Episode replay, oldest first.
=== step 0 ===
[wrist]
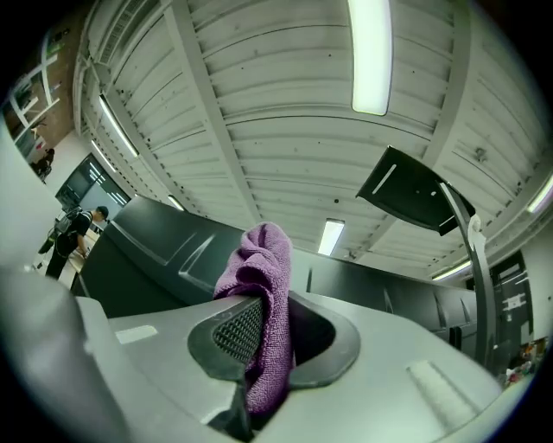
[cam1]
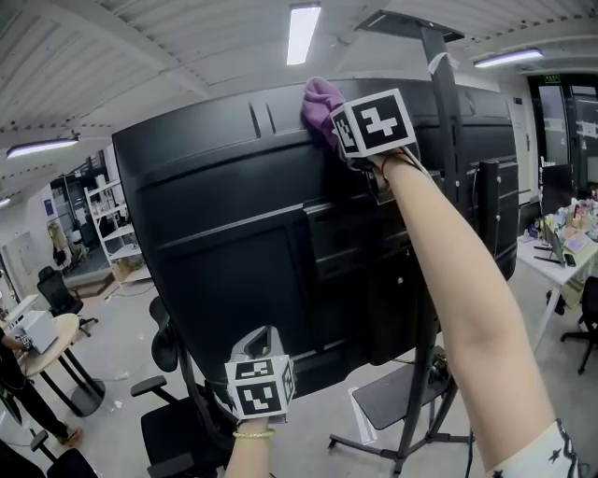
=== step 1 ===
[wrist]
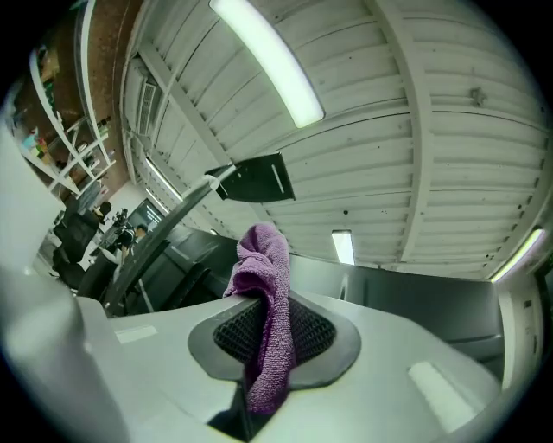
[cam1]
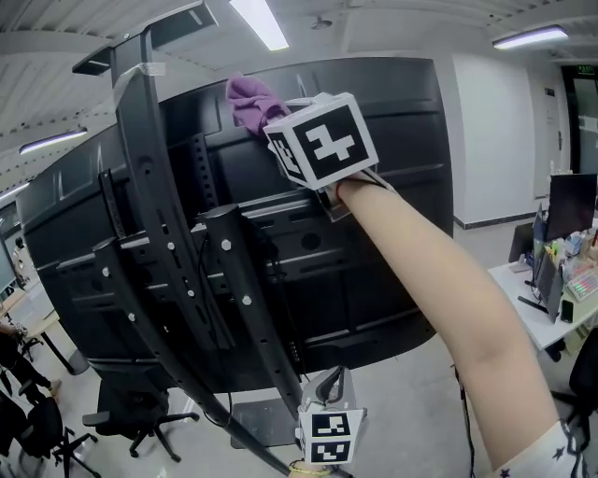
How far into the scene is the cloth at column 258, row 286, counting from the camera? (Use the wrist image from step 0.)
9.3 centimetres
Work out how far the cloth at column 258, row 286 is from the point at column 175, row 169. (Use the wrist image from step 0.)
288.5 centimetres
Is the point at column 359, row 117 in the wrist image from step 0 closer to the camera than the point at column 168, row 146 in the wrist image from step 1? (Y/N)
Y
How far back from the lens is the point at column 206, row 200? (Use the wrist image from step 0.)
258.2 centimetres
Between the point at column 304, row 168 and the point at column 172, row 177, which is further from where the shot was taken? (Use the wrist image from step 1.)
the point at column 172, row 177
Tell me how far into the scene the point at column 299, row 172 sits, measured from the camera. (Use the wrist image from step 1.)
141.2 centimetres
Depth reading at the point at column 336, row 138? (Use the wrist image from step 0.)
98.6 centimetres
